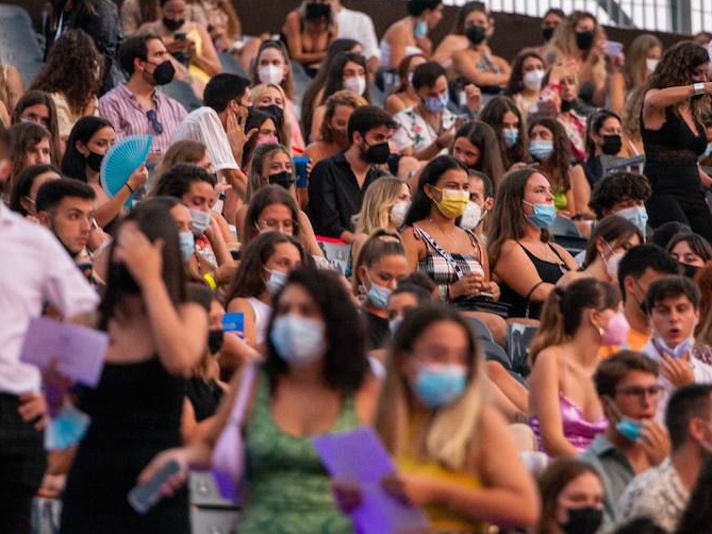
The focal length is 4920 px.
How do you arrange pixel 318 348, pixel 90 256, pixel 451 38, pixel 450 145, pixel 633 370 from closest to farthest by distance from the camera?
pixel 318 348
pixel 633 370
pixel 90 256
pixel 450 145
pixel 451 38

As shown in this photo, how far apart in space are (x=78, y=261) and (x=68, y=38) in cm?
692

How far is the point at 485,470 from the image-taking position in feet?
39.4

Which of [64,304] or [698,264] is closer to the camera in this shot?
[64,304]

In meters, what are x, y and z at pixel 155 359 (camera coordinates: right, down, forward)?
(-0.53, 0.24, 13.04)

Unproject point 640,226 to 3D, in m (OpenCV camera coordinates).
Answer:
(1.39, -0.20, 24.03)

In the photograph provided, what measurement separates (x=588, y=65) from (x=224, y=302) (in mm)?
16478

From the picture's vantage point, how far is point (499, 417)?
12.2m

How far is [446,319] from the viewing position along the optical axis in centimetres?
1206

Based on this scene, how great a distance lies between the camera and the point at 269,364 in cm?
1241

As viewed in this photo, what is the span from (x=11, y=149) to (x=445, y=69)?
11119mm

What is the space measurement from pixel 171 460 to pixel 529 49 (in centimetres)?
2213

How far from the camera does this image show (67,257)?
14.2 metres

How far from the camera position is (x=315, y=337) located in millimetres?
12229

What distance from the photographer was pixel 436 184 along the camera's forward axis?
2240cm

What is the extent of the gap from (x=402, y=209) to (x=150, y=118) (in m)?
3.81

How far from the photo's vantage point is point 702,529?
15.7m

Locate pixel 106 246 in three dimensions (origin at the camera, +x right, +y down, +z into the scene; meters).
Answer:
(-0.87, -0.07, 17.28)

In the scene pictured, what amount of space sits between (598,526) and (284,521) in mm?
3305

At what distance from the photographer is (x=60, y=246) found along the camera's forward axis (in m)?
14.5

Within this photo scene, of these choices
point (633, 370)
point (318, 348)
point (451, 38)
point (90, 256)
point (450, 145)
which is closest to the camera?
point (318, 348)

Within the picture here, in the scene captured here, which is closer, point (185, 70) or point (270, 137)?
point (270, 137)

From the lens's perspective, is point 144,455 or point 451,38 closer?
point 144,455
